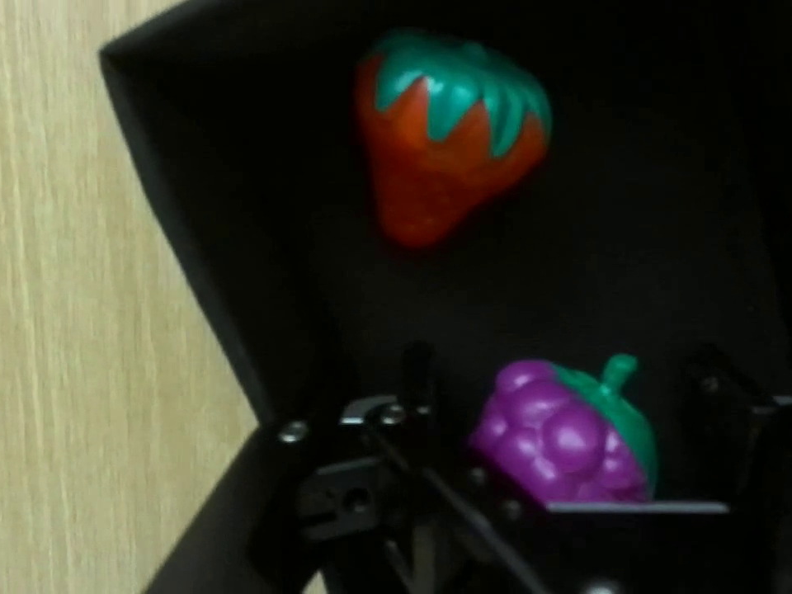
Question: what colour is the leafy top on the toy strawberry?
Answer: it's a teal green.

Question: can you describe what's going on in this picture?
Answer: a dark gripper is reaching into a black box that sits on a pale wood-grain surface. inside the box are a toy strawberry and a toy bunch of grapes or berry, with the second one down near the gripper.

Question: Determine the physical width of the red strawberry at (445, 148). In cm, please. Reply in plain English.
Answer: For the red strawberry at (445, 148), the width is 3.9 centimeters.

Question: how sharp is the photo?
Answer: a bit soft and blurry

